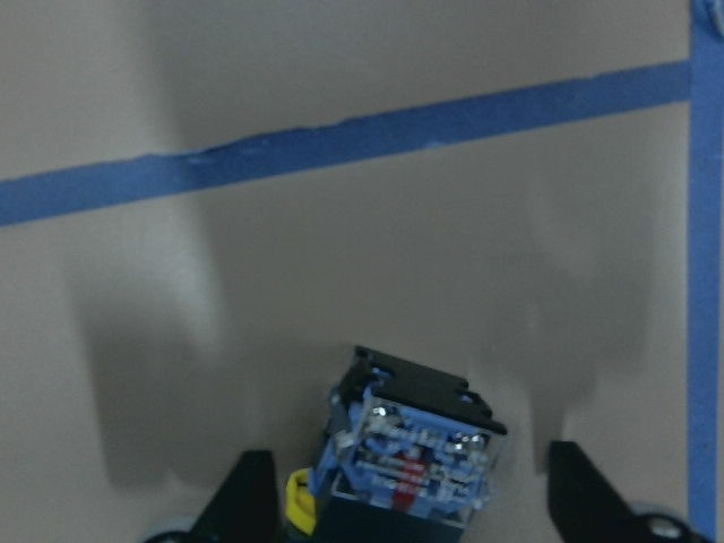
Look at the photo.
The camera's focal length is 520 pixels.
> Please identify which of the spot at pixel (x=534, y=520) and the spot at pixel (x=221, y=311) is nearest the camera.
The spot at pixel (x=221, y=311)
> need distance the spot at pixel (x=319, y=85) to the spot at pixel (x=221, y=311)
0.060 m
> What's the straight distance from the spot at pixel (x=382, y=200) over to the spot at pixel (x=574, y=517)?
0.091 m
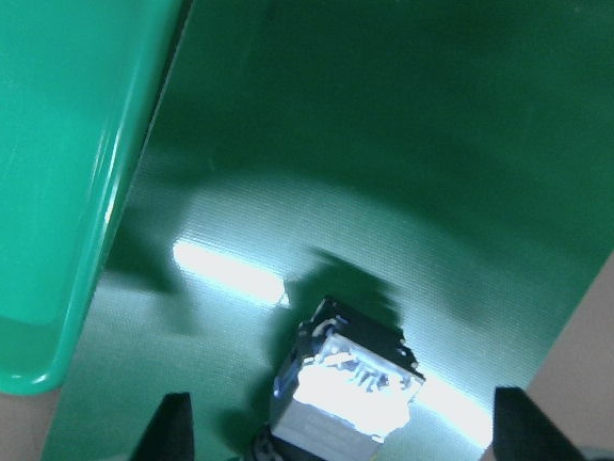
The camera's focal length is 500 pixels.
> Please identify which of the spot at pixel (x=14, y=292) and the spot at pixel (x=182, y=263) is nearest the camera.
The spot at pixel (x=182, y=263)
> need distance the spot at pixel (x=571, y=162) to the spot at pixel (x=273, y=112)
0.092 m
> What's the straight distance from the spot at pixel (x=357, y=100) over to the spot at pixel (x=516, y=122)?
0.048 m
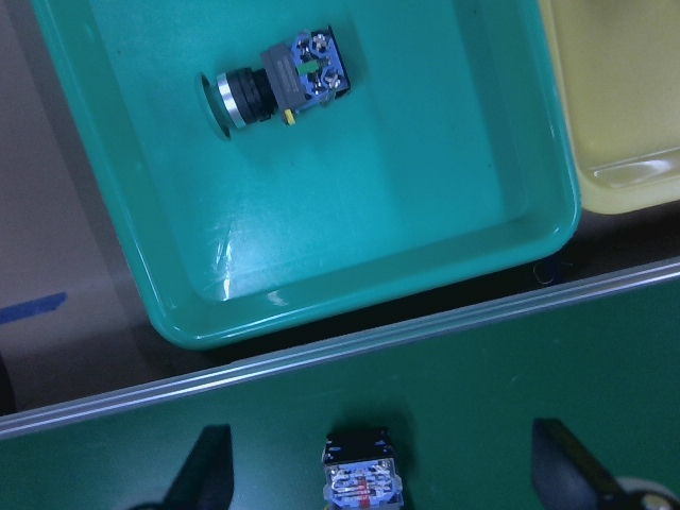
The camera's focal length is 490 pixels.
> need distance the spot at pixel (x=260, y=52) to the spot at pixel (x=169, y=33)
0.052 m
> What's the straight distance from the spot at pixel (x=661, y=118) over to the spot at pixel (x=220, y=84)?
0.251 m
